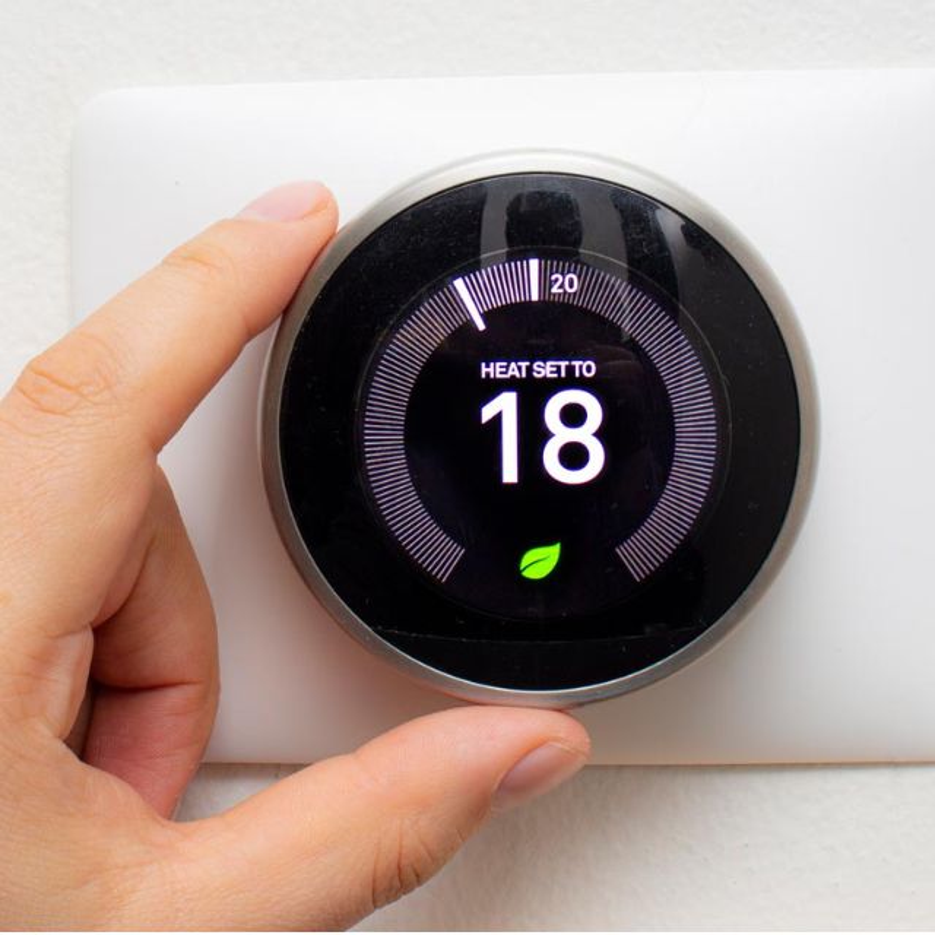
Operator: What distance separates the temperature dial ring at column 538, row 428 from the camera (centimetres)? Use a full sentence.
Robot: The temperature dial ring at column 538, row 428 sits 21.3 centimetres from the camera.
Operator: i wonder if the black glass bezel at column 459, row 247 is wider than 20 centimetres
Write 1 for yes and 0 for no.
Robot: 0
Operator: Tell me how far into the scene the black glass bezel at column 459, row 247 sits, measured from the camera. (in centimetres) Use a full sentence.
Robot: In this image, the depth of the black glass bezel at column 459, row 247 is roughly 21.6 centimetres.
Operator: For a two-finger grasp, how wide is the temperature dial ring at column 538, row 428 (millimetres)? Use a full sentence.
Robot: The temperature dial ring at column 538, row 428 is roughly 83 millimetres across.
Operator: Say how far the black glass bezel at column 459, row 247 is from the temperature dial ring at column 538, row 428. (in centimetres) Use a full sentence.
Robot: As the crow flies, the black glass bezel at column 459, row 247 to the temperature dial ring at column 538, row 428 is 3.0 centimetres.
